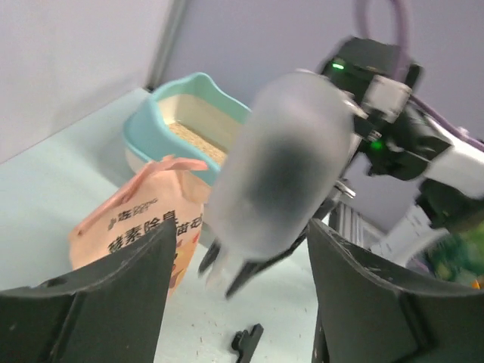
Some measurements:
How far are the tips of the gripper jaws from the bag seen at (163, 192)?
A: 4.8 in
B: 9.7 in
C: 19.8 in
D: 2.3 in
B
